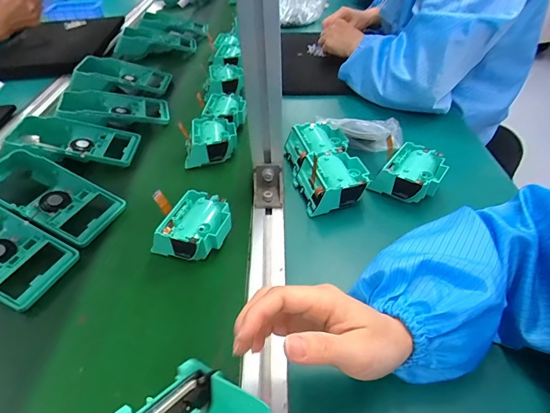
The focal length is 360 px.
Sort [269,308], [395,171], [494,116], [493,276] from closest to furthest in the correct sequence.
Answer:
[269,308]
[493,276]
[395,171]
[494,116]

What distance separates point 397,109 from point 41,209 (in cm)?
54.5

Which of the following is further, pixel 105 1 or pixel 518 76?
pixel 105 1

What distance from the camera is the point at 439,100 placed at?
1.867 feet

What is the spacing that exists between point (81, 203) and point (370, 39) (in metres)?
0.529

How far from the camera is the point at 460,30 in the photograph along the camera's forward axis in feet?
1.641

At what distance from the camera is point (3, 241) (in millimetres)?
410

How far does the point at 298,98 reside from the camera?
0.677 metres

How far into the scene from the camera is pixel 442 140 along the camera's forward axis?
1.838 ft

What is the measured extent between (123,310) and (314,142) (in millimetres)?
303

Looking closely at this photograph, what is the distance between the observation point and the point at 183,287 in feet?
1.219

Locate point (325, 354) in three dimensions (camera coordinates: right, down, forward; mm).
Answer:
(29, 84, 205)

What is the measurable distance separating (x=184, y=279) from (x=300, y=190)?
0.596ft

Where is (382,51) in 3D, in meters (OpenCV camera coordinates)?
(0.175, -0.254, 0.592)

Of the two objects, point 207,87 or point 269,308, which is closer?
point 269,308

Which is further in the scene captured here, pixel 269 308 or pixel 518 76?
pixel 518 76

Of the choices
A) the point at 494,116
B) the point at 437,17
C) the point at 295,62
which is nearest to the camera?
the point at 437,17

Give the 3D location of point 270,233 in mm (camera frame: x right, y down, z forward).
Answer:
(-5, 32, 424)

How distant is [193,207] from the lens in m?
0.411

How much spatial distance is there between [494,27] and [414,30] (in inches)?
4.14

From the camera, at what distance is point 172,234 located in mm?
381

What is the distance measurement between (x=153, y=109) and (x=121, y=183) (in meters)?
0.202

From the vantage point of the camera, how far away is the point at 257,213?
1.474ft
